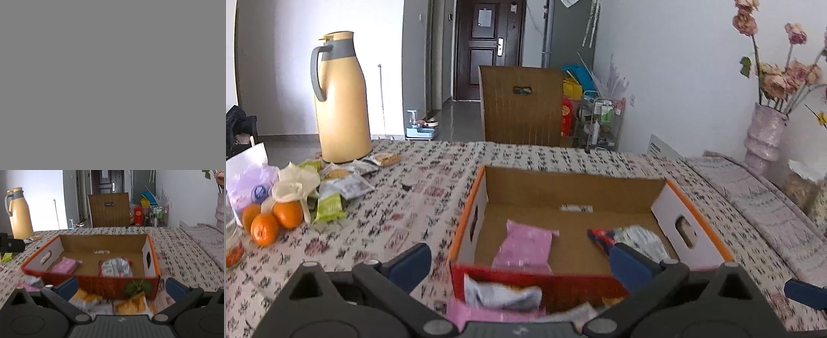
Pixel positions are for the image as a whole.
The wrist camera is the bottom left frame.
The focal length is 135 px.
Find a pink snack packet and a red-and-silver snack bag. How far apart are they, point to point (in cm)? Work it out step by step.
Pink snack packet: at (66, 265), depth ≈ 36.2 cm
Red-and-silver snack bag: at (115, 266), depth ≈ 33.7 cm
Offset in the image plane ≈ 14.3 cm
Depth offset = 36.2 - 33.7 = 2.5 cm
Straight-line distance = sqrt(offset in the image plane^2 + depth offset^2) = sqrt(14.3^2 + 2.5^2) = 14.5 cm
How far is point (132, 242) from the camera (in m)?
0.45
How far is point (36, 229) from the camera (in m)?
2.82
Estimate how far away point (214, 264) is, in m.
0.37
